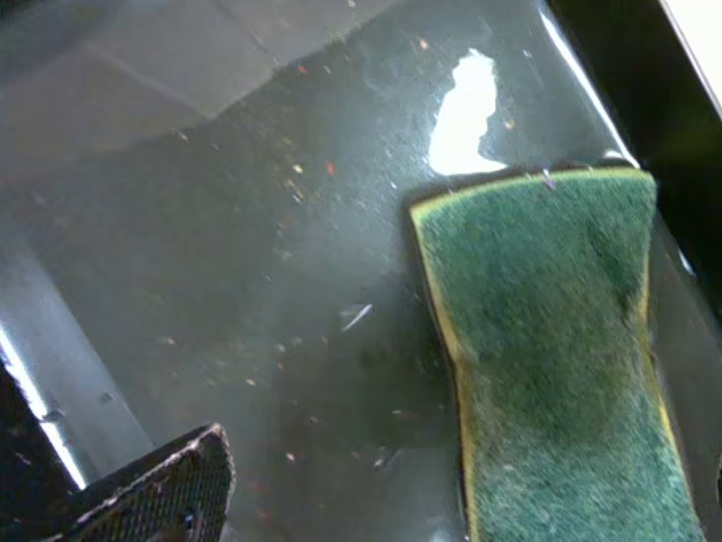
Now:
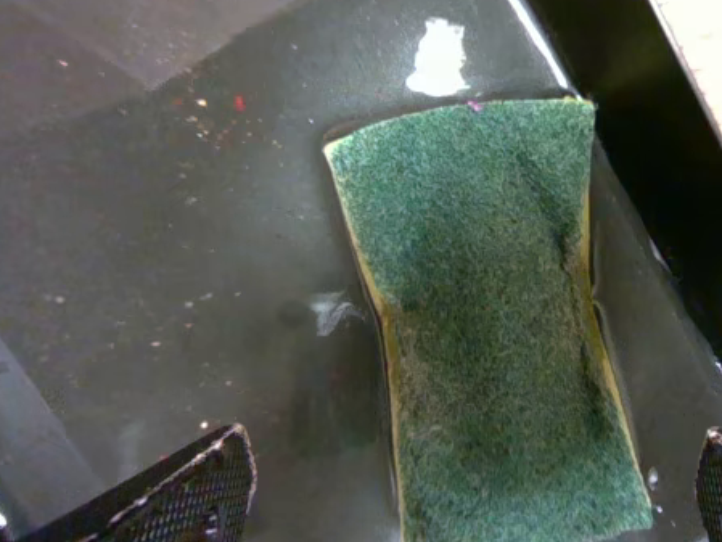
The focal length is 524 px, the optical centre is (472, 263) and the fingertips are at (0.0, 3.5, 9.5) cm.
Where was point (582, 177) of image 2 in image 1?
[644, 245]
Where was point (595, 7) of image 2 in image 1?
[656, 91]
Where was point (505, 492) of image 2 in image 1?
[572, 530]
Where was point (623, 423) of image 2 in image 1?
[679, 467]
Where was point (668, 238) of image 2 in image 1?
[719, 293]
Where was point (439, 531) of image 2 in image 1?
out of view
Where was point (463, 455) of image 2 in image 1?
[534, 494]
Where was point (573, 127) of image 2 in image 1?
[637, 202]
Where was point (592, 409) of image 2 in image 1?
[651, 454]
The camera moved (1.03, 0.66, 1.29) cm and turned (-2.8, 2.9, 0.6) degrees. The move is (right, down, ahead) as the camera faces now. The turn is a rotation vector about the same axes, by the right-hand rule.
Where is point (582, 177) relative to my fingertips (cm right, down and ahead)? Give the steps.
In image 1: (644, 245)
Lens distortion: small
With the camera's turn undone = (644, 245) rotated by (2.8, -2.9, -0.6) degrees = (615, 218)
Shift in y = 218 - 177 = 41 px
Pixels from centre = 218 - 263 = -45 px
Depth = (focal length × move down - pixels from centre × move ahead) / shift = (524 × 0.66 - (-45) × 1.29) / 41 = (345.84 - (-58.05)) / 41 = 403.89 / 41 = 9.9 cm
Right of the camera = (x - centre x) × depth / focal length = (582 - 472) × 9.9 / 524 = 2.1 cm
Down from the camera = (y - centre y) × depth / focal length = (177 - 263) × 9.9 / 524 = -1.6 cm
From the fingertips = (right, down, depth) - fingertips = (2.1, -1.6, 9.9) - (0.0, 3.5, 9.5) = (2.1, -5.1, 0.4) cm
Is that point where the fingertips would close? no
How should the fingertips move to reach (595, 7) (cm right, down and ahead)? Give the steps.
In image 1: (656, 91)
Lens distortion: small
With the camera's turn undone = (656, 91) rotated by (2.8, -2.9, -0.6) degrees = (628, 63)
Shift in y = 63 - 7 = 56 px
Pixels from centre = 63 - 263 = -200 px
Depth = (focal length × move down - pixels from centre × move ahead) / shift = (524 × 0.66 - (-200) × 1.29) / 56 = (345.84 - (-258)) / 56 = 603.84 / 56 = 10.8 cm
Right of the camera = (x - centre x) × depth / focal length = (595 - 472) × 10.8 / 524 = 2.5 cm
Down from the camera = (y - centre y) × depth / focal length = (7 - 263) × 10.8 / 524 = -5.3 cm
From the fingertips = (right, down, depth) - fingertips = (2.5, -5.3, 10.8) - (0.0, 3.5, 9.5) = (2.5, -8.8, 1.3) cm
Is that point where the fingertips would close? no
